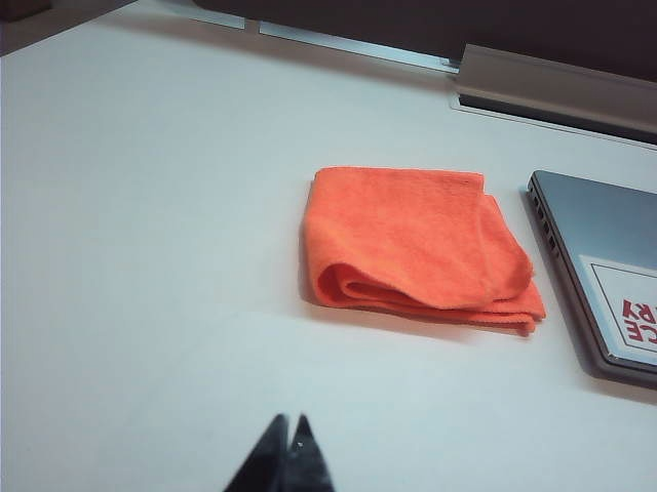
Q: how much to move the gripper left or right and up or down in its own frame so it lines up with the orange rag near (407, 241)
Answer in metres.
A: Right 0.057 metres; down 0.079 metres
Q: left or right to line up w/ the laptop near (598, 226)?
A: Right
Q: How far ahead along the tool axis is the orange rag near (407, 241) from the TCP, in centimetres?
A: Approximately 23.1 centimetres
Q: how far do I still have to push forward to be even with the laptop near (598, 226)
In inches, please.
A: Approximately 10.8 inches
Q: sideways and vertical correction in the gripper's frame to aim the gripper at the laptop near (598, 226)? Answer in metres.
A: Right 0.217 metres; down 0.088 metres
